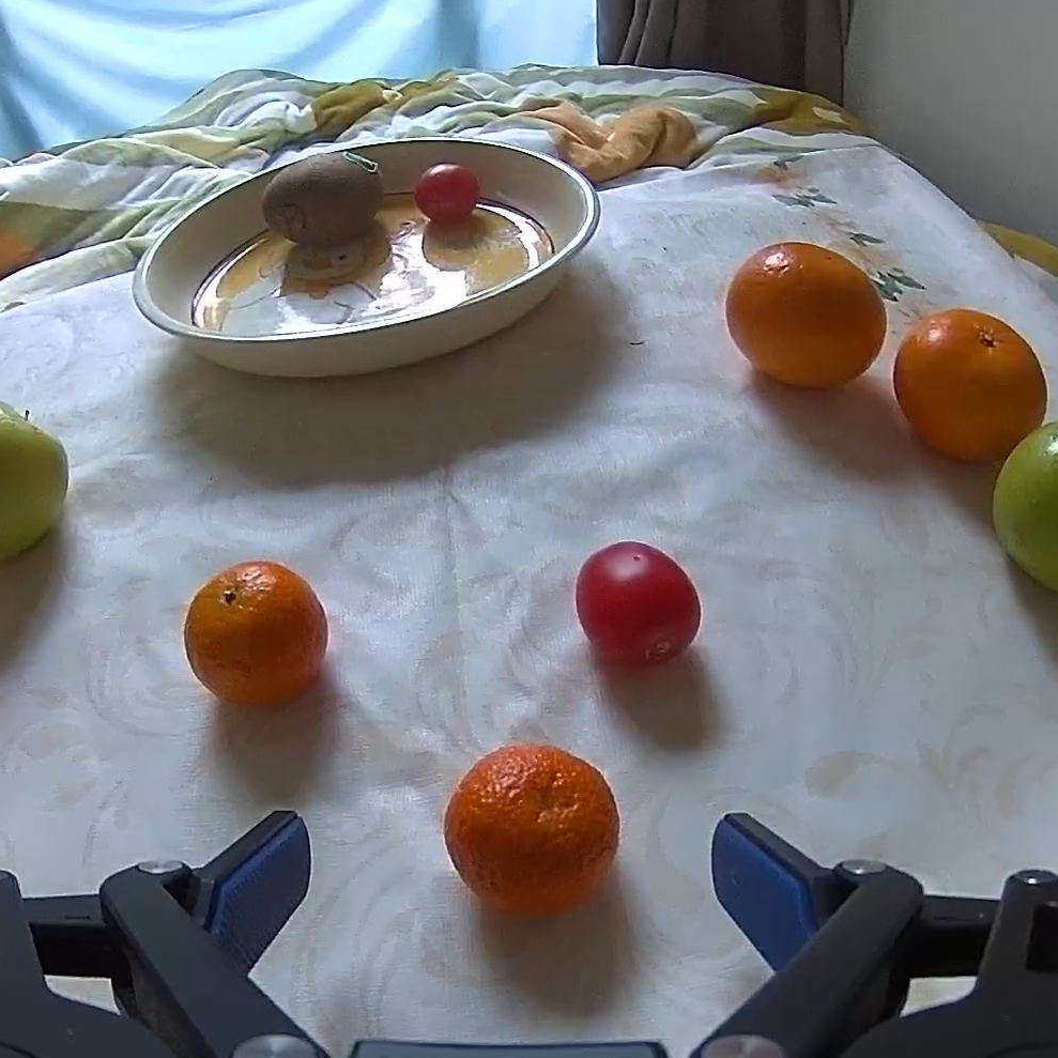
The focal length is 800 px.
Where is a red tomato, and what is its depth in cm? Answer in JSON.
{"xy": [638, 602], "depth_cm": 18.7}
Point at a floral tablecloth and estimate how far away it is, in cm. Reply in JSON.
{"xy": [389, 493], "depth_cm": 24.2}
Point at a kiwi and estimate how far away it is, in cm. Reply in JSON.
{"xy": [322, 199], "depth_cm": 30.9}
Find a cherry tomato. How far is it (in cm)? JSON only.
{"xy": [445, 190], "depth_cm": 32.4}
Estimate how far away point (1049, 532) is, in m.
0.188
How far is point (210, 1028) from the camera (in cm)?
6.0
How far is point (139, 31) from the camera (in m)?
1.055
